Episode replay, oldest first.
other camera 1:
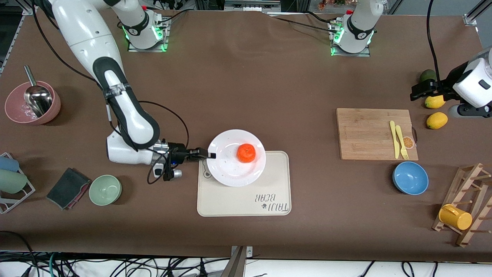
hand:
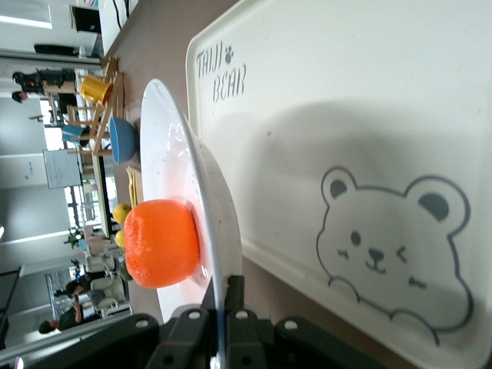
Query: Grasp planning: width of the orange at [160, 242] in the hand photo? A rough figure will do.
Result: 0.05 m
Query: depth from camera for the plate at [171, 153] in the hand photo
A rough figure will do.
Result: 0.25 m
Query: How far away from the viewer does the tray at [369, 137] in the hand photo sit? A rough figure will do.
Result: 0.20 m
